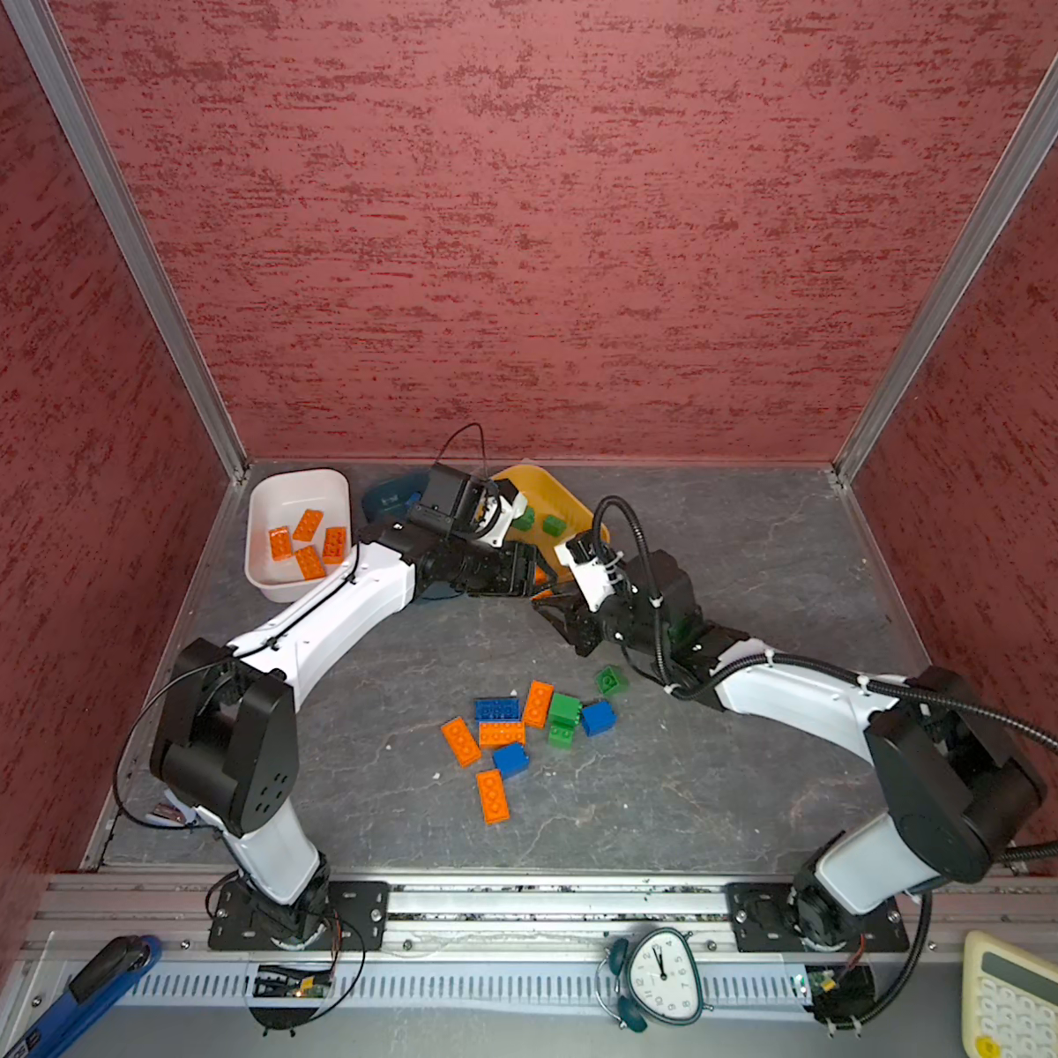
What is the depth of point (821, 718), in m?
0.544
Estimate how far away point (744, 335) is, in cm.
104.0
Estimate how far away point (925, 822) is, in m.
0.468
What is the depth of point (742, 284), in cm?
97.0
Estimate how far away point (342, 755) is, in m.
0.891
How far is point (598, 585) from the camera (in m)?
0.771
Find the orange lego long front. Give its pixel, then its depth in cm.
(491, 793), 84.7 cm
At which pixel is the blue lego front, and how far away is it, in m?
(513, 759), 0.878 m
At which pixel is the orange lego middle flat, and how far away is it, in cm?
(492, 733), 88.5 cm
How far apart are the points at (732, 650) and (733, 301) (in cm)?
60.3
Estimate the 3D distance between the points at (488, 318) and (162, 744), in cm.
76.2
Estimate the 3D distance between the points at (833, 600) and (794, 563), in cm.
8.8
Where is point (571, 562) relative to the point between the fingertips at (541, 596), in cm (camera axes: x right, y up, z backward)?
3.2, 5.1, 9.5
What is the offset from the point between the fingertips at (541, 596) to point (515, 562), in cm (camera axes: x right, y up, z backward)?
-3.6, 5.3, 10.6
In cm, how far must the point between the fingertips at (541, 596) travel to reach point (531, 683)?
16.4
